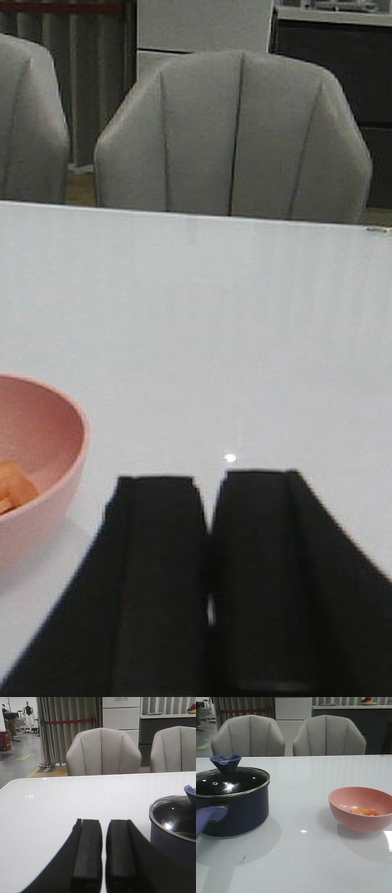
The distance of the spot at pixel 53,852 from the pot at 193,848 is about 0.262 m.
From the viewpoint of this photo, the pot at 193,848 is 0.287 m away.
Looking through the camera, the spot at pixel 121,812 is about 0.559 m away.
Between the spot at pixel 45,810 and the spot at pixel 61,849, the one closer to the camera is the spot at pixel 61,849.
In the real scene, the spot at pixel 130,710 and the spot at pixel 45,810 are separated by 2.708 m, point to point.
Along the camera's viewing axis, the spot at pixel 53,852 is 0.414 m out.
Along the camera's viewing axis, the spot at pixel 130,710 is 2.890 m out.
